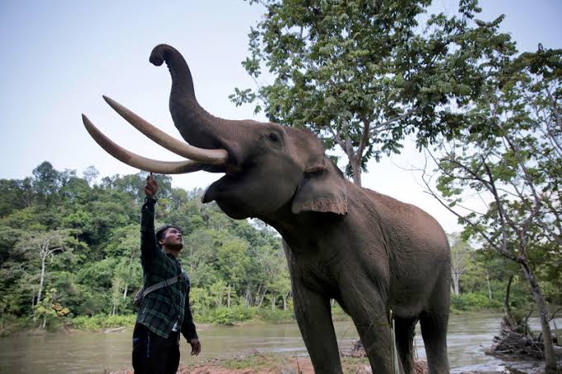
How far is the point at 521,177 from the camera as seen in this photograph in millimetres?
9076

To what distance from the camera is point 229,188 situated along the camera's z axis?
6.17 feet

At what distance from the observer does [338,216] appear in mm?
2115

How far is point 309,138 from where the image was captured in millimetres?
2217

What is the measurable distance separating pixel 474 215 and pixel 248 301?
123 feet

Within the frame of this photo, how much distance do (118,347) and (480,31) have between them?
52.3ft

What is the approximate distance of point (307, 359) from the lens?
26.1 ft

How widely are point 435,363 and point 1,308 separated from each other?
111 ft

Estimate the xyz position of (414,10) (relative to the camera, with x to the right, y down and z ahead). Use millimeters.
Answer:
(2387, -3148, 7369)

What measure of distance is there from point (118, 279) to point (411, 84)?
112 feet

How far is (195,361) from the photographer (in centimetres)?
891

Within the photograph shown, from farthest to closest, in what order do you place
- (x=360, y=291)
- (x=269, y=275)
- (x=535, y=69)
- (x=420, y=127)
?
(x=269, y=275) > (x=420, y=127) > (x=535, y=69) > (x=360, y=291)

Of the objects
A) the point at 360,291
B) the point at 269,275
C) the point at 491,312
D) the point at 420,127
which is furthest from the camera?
the point at 269,275

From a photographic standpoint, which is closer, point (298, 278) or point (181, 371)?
point (298, 278)

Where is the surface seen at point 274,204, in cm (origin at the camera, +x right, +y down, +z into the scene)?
(-3, 8, 195)

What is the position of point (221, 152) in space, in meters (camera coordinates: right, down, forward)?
(-0.26, -0.15, 1.83)

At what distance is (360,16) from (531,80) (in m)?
3.85

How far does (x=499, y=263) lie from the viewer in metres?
27.2

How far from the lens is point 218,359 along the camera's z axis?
861 centimetres

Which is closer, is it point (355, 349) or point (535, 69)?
point (535, 69)

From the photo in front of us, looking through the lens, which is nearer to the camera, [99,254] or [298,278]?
[298,278]

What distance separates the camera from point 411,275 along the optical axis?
8.06 ft

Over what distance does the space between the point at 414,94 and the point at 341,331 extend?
13.6 meters
